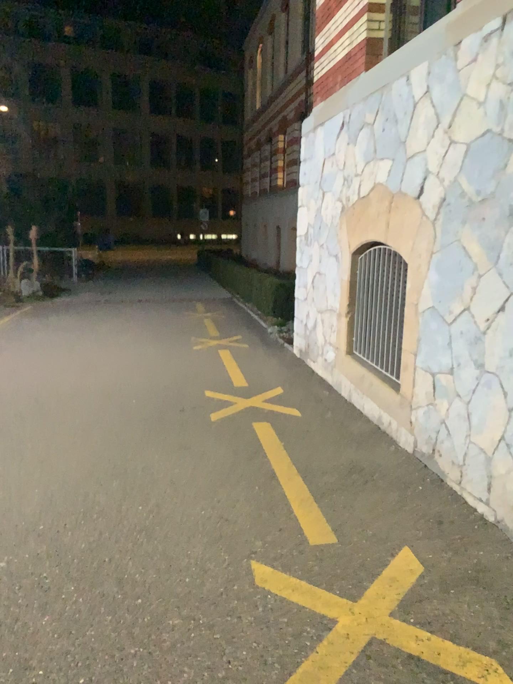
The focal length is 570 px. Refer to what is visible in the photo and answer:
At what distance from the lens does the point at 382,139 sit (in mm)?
4402

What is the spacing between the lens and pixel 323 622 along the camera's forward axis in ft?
7.40

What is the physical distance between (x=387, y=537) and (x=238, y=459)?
4.52ft

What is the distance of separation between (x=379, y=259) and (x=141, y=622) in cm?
339

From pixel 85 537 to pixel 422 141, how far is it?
3.14 m

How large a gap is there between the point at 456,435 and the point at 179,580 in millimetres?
1822

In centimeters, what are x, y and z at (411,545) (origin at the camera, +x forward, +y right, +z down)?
(289, 79, 107)

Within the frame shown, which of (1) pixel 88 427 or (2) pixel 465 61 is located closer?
(2) pixel 465 61

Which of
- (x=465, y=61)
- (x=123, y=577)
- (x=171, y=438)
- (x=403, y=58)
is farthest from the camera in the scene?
(x=171, y=438)

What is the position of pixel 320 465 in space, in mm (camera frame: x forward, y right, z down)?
(3947, 451, 903)

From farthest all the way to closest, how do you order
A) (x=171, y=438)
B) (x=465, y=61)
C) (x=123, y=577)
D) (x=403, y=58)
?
(x=171, y=438) → (x=403, y=58) → (x=465, y=61) → (x=123, y=577)

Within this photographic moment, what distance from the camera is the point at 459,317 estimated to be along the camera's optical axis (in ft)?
11.0

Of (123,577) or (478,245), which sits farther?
(478,245)

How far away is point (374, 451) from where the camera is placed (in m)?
4.18

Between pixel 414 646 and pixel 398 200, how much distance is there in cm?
313

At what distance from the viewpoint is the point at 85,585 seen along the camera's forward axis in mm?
2574

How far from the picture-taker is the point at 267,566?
2707 mm

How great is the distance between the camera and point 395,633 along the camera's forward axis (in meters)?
1.94

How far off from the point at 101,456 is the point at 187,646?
2.11 m

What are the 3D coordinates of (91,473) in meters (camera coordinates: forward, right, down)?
(3.82, -1.10, 0.93)

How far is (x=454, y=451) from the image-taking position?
11.3 feet

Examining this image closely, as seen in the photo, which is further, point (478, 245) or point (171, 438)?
point (171, 438)

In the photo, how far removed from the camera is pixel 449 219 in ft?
11.3
